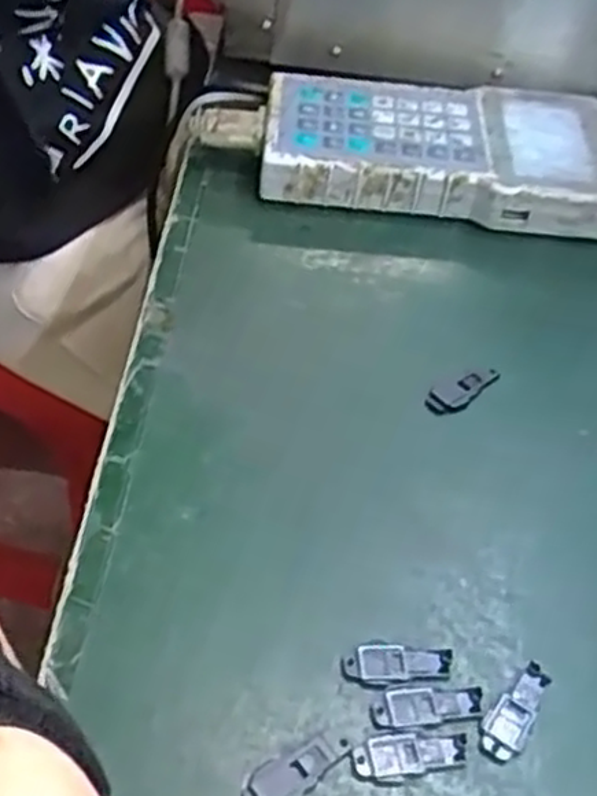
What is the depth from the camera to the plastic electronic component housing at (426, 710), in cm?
33.6
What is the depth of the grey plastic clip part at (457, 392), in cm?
44.1
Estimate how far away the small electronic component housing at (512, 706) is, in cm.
33.7
